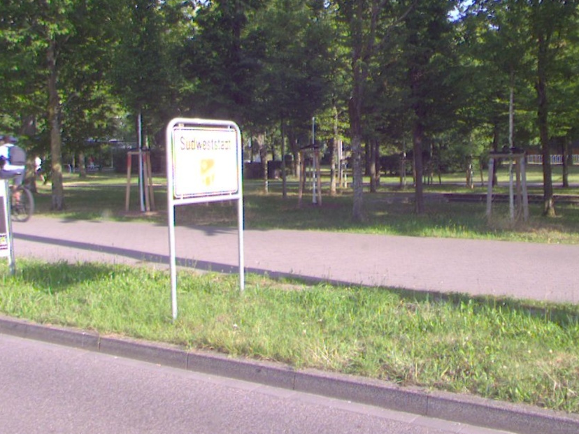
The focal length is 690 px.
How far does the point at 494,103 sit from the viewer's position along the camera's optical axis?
29853mm

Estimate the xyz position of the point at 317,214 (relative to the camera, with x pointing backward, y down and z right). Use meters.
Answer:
(-15.10, -0.05, 0.63)

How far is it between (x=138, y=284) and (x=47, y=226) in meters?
6.91

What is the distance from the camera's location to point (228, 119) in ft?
49.5

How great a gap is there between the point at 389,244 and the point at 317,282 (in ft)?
9.10

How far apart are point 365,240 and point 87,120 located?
13311 mm

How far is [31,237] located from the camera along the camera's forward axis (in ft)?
40.3

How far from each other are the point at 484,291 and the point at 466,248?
274cm

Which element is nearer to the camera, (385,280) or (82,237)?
(385,280)

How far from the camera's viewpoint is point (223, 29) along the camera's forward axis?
14.5 m

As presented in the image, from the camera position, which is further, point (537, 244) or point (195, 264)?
point (537, 244)

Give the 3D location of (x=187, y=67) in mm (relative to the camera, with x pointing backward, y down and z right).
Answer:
(-13812, -2917, -2042)

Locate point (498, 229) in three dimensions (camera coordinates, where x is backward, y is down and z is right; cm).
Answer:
(-1120, 19, 345)

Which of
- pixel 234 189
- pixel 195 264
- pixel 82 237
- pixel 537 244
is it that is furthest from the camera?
pixel 82 237

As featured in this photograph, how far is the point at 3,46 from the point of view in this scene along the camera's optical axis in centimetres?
1860

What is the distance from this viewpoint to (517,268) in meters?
8.03

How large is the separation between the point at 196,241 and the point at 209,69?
4244 mm

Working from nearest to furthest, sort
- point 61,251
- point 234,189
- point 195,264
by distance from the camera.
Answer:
point 234,189, point 195,264, point 61,251

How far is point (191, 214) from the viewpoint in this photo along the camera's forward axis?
638 inches

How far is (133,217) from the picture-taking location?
50.4 ft

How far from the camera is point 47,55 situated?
18.5 metres

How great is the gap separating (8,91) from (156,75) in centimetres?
461

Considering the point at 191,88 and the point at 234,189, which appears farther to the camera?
the point at 191,88
